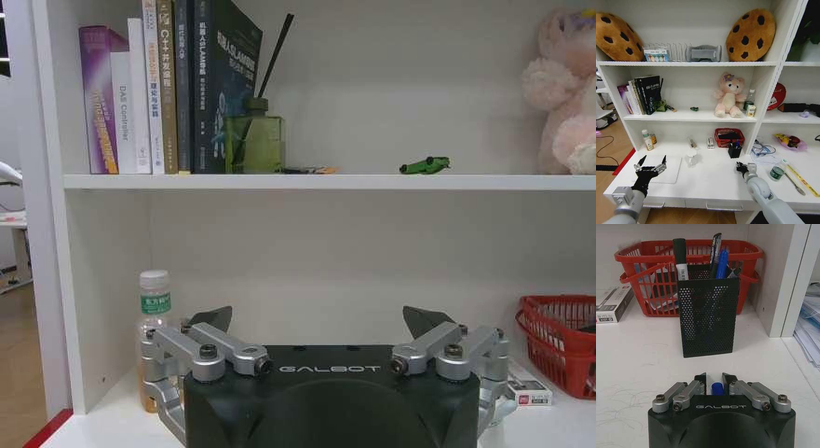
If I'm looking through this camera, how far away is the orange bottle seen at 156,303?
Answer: 0.530 m
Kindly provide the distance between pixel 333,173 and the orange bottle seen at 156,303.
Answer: 0.331 m
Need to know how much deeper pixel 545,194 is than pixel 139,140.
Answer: 0.164 m
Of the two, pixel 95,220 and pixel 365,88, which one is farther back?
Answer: Pixel 365,88
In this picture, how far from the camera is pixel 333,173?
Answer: 0.579 m
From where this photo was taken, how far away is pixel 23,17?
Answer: 0.692 m
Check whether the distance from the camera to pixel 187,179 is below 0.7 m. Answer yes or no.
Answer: Yes
